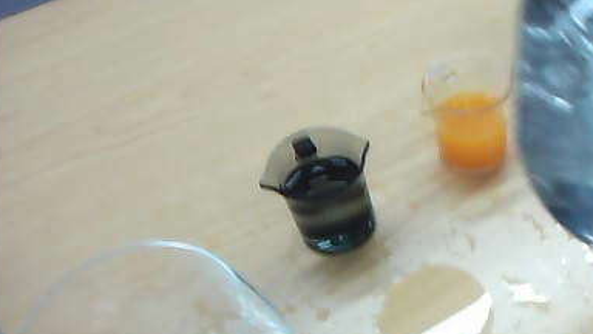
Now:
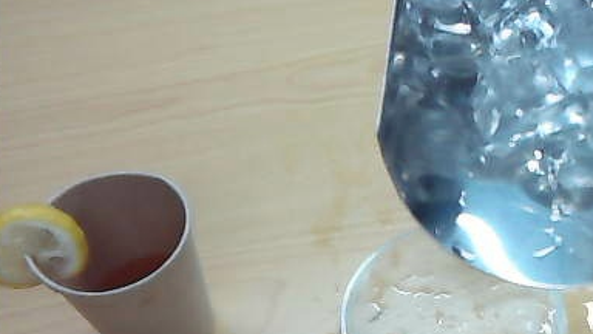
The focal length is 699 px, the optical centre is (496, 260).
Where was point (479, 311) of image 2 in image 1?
[322, 314]
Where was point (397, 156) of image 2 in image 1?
moved
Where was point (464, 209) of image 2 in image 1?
moved
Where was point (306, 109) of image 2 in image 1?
[118, 156]
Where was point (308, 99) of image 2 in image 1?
[118, 146]
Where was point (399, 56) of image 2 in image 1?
moved
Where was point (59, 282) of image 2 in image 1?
out of view
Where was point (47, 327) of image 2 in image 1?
out of view
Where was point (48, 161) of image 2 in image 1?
out of view
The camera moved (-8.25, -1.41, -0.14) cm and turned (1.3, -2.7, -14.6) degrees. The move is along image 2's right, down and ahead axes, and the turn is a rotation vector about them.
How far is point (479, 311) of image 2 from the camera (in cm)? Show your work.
In image 1: (322, 314)
Lens distortion: small
Without the rotation = (322, 314) rotated by (-1.3, 2.7, 14.6) degrees = (346, 288)
Shift in x = 346 - 479 = -133 px
Pixels from centre = 346 - 496 = -150 px
Depth = (focal length * move right - pixels from centre * move ahead) / shift = (699 * (-8.25) - (-150) * (-0.14)) / (-133) = (-5766.75 - 21) / (-133) = -5787.75 / (-133) = 43.5 cm
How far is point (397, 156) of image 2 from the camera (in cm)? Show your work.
In image 1: it moved, so can't triangulate
Estimated depth: about 19.7 cm
